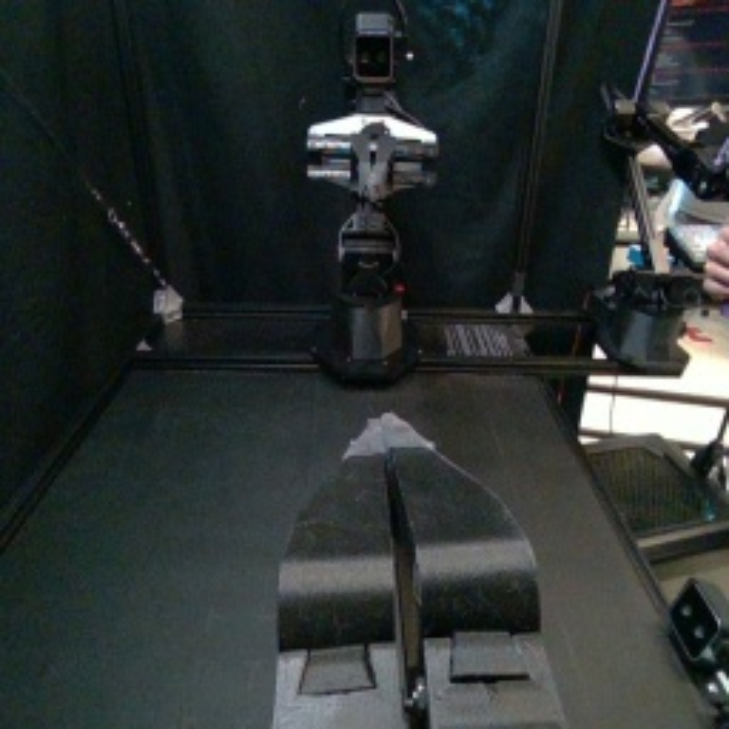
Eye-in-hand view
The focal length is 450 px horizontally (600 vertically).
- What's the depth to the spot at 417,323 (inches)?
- 38.1 inches.
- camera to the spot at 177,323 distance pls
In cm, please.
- 95.2 centimetres.
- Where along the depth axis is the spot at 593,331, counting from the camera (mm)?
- 951 millimetres.
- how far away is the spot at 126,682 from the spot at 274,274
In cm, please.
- 70.5 centimetres.
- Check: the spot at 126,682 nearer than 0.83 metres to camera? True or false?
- True.
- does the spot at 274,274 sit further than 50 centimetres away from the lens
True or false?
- True.
